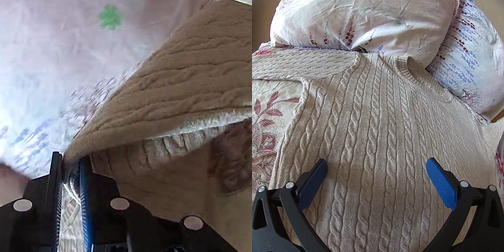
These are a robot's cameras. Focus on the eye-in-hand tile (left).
[request] Can you tell how far the point at (38, 109) is from the camera?
[reply] roughly 255 millimeters
[request] the depth at the point at (18, 44)?
[reply] roughly 200 millimeters
[request] Compared to the point at (133, 225), how much farther from the lens is the point at (113, 140)?
[reply] roughly 27 millimeters
